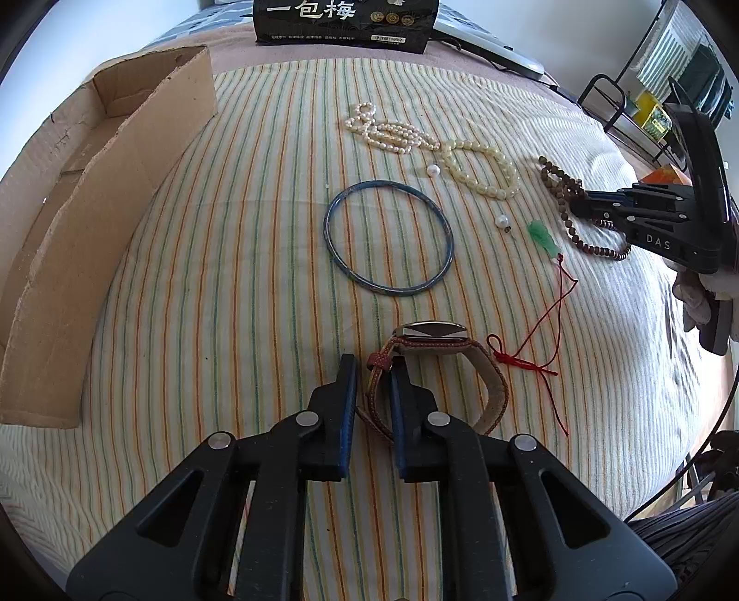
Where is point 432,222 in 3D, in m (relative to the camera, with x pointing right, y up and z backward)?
(0.035, 0.039, -0.156)

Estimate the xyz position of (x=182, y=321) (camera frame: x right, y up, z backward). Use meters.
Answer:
(-0.090, -0.014, -0.114)

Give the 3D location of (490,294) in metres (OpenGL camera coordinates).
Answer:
(0.064, -0.002, -0.145)

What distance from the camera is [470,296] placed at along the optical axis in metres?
0.142

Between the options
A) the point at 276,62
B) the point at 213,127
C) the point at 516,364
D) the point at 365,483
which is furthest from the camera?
the point at 276,62

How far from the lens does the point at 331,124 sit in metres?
0.179

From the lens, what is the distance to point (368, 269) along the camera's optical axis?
0.453ft

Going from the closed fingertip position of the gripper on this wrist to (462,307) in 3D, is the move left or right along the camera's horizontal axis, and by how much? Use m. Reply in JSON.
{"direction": "right", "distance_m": 0.046}

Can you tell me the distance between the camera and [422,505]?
0.099m

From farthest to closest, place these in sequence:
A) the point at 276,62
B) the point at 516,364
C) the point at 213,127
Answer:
1. the point at 276,62
2. the point at 213,127
3. the point at 516,364

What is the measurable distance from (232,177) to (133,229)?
70mm

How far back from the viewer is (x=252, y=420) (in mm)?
104

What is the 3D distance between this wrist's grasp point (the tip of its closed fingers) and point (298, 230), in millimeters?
76

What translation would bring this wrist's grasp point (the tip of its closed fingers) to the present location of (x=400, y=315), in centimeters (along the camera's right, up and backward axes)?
(1.4, 2.3, -0.1)

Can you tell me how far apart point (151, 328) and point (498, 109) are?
0.344 m

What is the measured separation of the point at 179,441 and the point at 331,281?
10.6cm

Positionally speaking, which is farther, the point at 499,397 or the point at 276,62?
the point at 276,62

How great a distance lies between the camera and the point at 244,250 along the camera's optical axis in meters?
0.131

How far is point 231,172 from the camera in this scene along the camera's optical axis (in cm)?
14.9

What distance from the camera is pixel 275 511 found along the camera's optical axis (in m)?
0.045

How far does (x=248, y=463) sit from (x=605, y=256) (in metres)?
0.275

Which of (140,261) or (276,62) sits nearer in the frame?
(140,261)

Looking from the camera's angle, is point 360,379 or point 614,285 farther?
point 614,285

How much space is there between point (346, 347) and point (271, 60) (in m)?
0.317

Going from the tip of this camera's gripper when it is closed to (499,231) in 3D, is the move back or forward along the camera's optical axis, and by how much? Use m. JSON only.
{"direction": "forward", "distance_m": 0.033}

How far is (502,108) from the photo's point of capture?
0.236 m

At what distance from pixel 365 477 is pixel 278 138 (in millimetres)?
202
